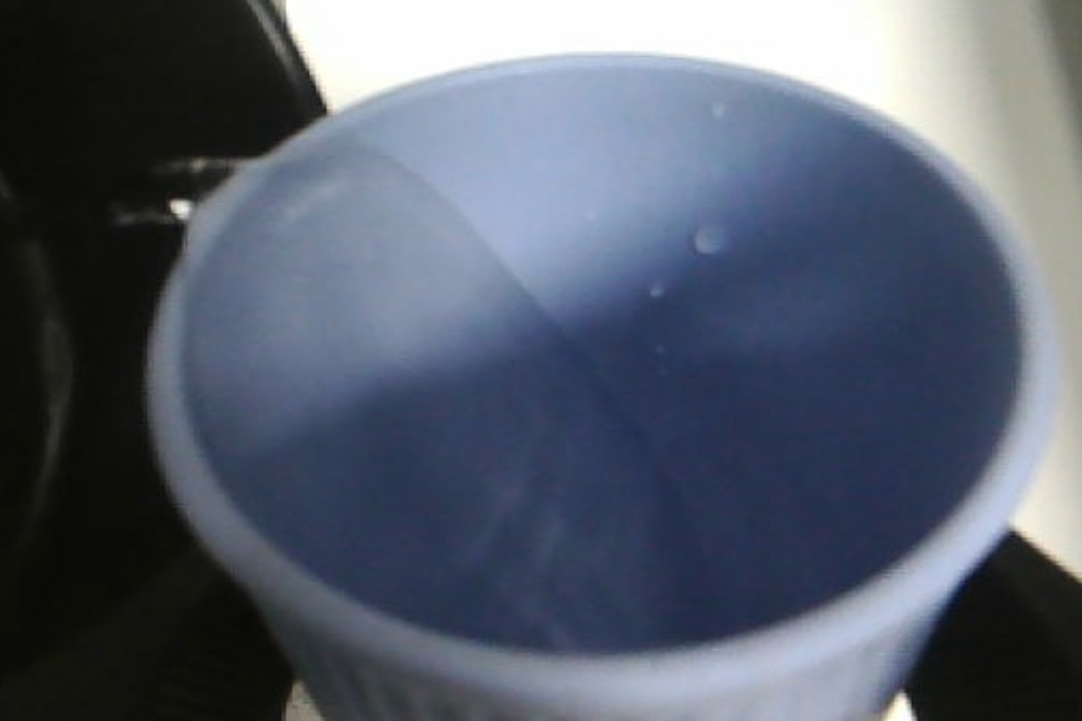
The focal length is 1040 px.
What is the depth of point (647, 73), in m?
0.118
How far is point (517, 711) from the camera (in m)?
0.066
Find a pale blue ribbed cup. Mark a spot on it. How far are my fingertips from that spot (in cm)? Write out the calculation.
Where the fingertips would meet: at (614, 570), depth ≈ 11.7 cm
Pale blue ribbed cup: at (602, 399), depth ≈ 14.6 cm
Ahead = object depth - fingertip depth = 14.6 - 11.7 = 2.9 cm
Right of the fingertips ≈ -0.1 cm
Down from the fingertips ≈ -1.6 cm
Distance = √(ahead² + right² + down²) = √(2.9² + (-0.1)² + (-1.6)²) = 3.3 cm
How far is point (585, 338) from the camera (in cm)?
14.1
